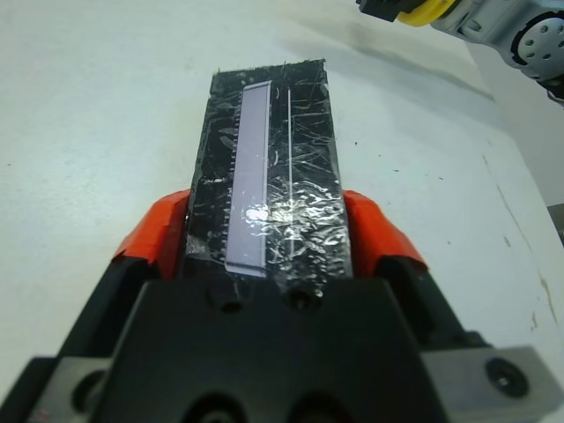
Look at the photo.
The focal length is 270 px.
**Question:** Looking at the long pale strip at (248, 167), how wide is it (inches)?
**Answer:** 0.6

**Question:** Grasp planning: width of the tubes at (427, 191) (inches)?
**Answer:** Tubes not visible.

